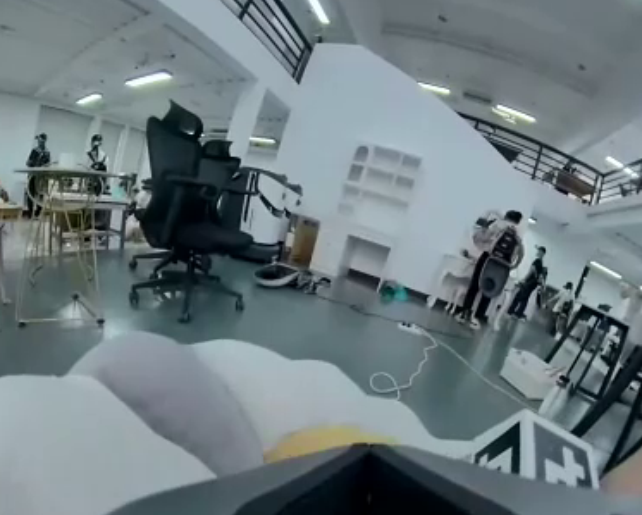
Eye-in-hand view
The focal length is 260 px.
Check if the spot at (191, 283) is closer to camera than the spot at (513, 145). (Y/N)
Answer:
Y.
Check if the spot at (217, 133) is closer to camera than the spot at (319, 185). (Y/N)
Answer:
N.
Check if the spot at (167, 273) is closer to camera than the spot at (444, 285). (Y/N)
Answer:
Y.
From this vantage point, how far off is the spot at (336, 314)? No need to be exact. Say it as you would aloud.
Answer:
One hundred ninety-three centimetres.
